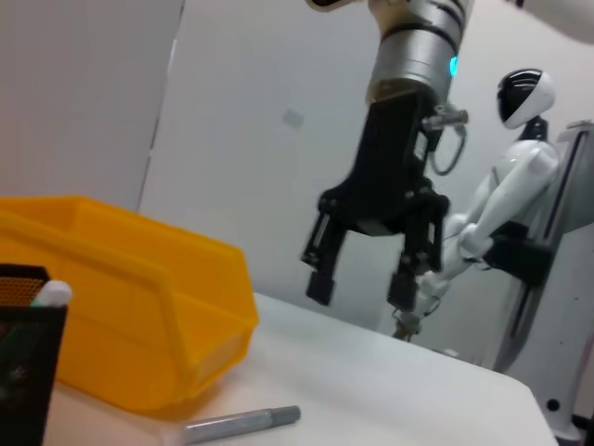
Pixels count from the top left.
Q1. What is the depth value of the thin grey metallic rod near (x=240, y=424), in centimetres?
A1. 43.8cm

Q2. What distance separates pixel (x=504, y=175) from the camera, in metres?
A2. 1.992m

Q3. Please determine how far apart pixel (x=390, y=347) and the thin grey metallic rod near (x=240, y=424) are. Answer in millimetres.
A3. 348mm

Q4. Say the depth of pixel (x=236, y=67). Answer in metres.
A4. 0.830m

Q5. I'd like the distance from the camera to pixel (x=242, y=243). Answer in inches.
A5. 34.1in

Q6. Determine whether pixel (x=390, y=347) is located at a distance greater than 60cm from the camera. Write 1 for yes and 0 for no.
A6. 1

